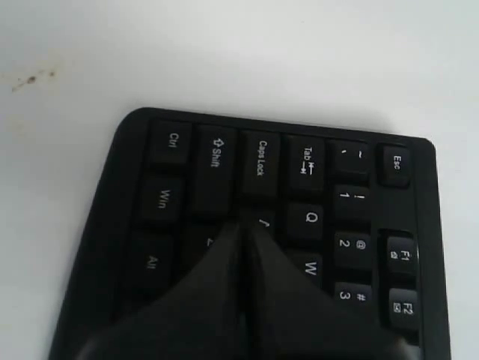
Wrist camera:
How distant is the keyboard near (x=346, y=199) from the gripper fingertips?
5.5 cm.
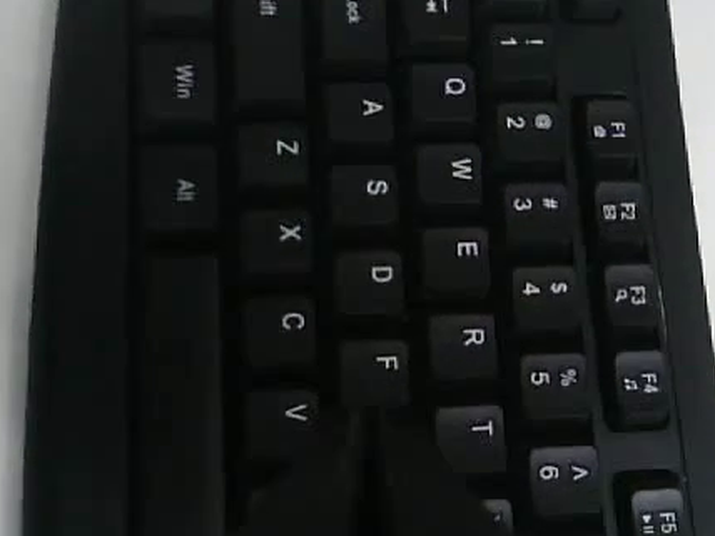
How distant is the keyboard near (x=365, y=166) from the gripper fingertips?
8.1 cm.
